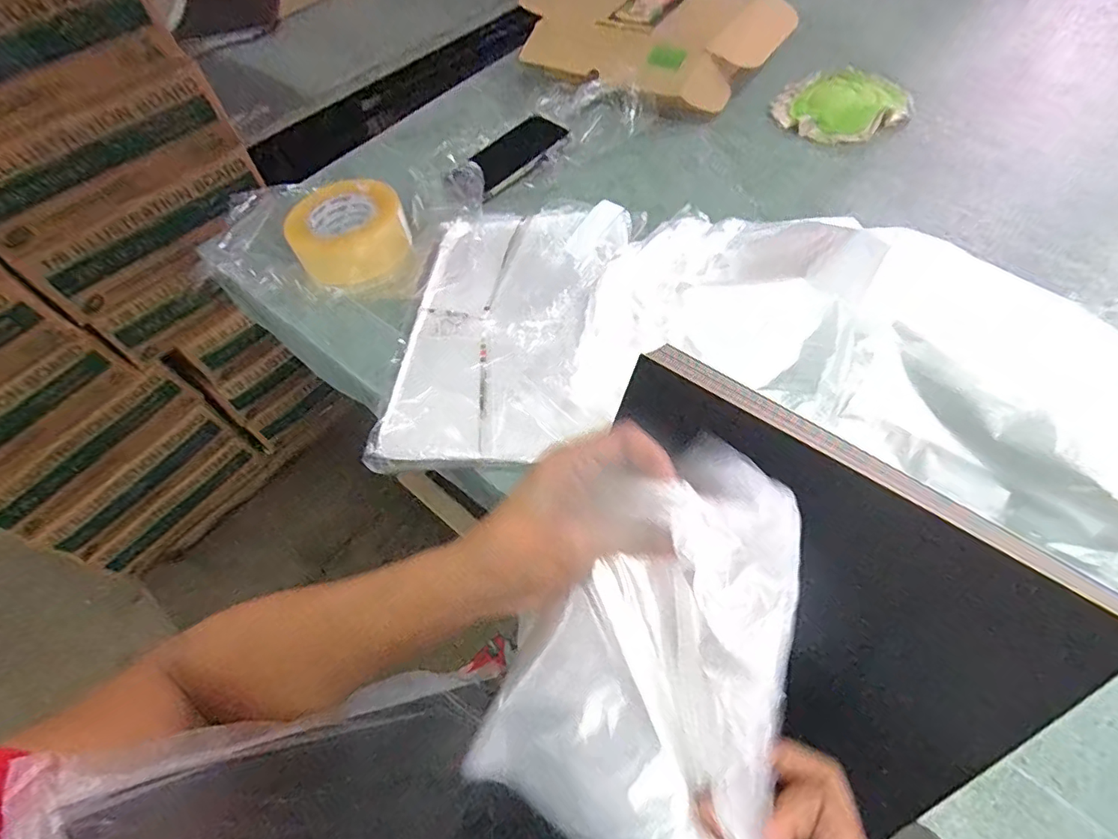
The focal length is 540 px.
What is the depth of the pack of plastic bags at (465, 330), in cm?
53.1
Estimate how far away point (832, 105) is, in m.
0.719
